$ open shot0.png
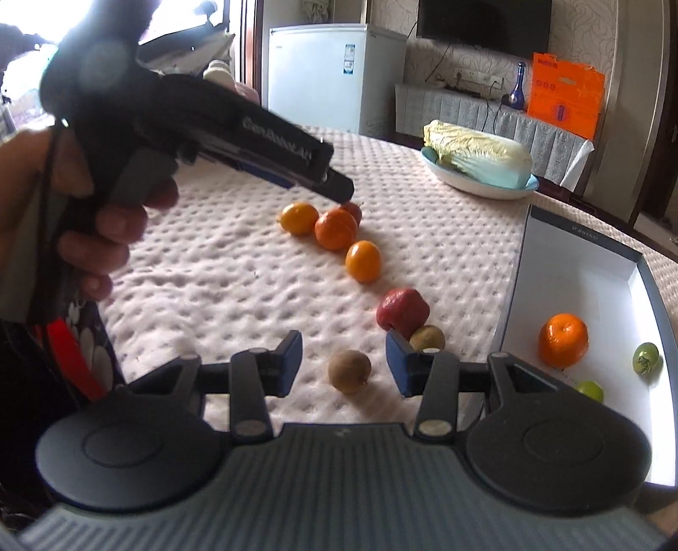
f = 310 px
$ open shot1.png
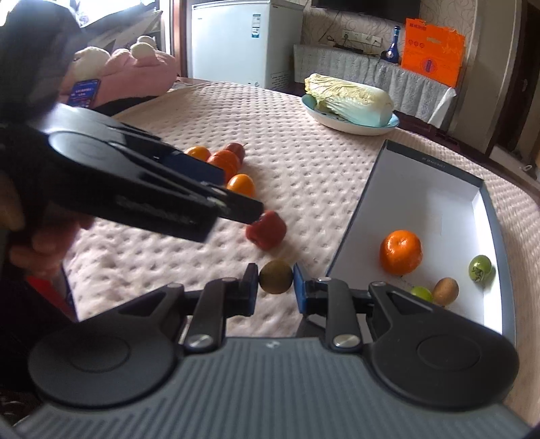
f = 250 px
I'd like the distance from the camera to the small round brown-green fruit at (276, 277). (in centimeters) 13.0 cm
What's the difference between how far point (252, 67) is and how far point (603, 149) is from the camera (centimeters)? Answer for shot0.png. 62.7 cm
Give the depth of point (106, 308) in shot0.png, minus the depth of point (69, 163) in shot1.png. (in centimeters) 13.3 cm
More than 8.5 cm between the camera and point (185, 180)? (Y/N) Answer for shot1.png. Y
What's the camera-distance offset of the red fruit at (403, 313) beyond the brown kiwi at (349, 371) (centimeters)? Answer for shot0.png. 3.2 cm
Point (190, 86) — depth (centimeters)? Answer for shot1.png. 60.1 cm
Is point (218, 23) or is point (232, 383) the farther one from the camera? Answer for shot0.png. Point (218, 23)
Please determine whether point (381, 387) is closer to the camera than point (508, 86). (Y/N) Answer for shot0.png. Y
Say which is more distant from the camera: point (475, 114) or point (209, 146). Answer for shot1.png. Point (475, 114)
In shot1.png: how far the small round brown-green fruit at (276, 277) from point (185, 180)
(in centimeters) 6.9 cm
